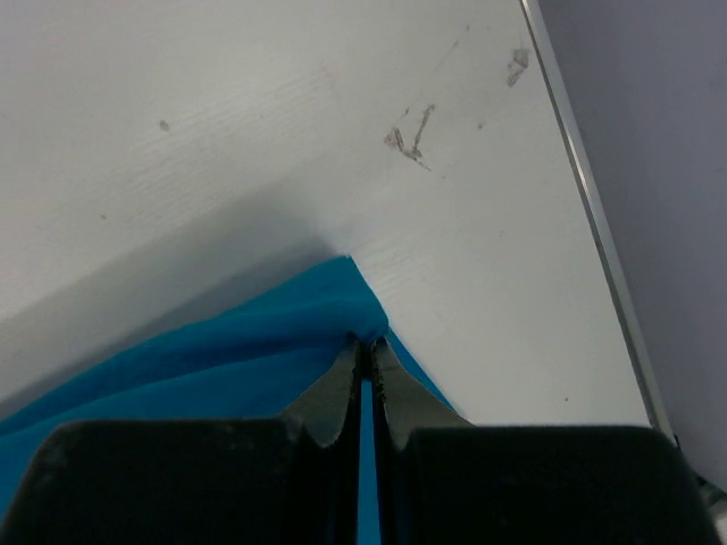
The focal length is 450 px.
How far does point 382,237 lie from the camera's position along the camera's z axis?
10.43 inches

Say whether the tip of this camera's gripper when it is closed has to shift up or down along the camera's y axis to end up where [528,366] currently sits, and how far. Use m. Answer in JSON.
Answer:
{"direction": "down", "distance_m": 0.044}

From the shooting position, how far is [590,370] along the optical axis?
0.336 m

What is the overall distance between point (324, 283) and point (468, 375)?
0.126m

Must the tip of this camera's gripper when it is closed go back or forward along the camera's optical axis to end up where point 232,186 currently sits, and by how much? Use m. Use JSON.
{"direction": "forward", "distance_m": 0.085}

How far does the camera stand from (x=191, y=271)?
0.238 meters

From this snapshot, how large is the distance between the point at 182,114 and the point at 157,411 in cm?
16.2

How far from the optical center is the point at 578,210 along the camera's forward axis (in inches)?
11.82

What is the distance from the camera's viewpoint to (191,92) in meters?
0.219

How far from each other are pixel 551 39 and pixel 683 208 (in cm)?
14.4

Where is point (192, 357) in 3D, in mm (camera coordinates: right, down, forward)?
(-101, 43, 249)

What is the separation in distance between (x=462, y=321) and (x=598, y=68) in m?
0.188

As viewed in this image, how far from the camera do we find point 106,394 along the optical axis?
24.5 cm

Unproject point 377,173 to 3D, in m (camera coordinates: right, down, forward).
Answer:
(0.003, -0.061, 0.255)

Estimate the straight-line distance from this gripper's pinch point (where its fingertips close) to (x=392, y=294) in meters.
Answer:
0.127

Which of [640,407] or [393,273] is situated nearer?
[393,273]

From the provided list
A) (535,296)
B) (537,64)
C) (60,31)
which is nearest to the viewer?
(60,31)

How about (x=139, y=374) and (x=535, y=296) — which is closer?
(x=139, y=374)

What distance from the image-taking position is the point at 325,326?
24.1cm

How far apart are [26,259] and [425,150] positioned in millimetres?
215

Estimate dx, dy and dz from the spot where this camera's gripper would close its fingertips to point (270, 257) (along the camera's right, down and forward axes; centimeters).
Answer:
(-5.5, -3.0, 9.9)

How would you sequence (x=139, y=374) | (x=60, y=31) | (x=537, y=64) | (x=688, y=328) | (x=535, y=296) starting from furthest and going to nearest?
1. (x=688, y=328)
2. (x=535, y=296)
3. (x=537, y=64)
4. (x=139, y=374)
5. (x=60, y=31)

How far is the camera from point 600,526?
0.029 metres

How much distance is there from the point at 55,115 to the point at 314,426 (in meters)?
0.214

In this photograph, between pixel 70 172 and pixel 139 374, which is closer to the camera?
pixel 70 172

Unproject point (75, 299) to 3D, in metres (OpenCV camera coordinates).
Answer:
(-0.151, 0.010, 0.225)

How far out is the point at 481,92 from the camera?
0.262 meters
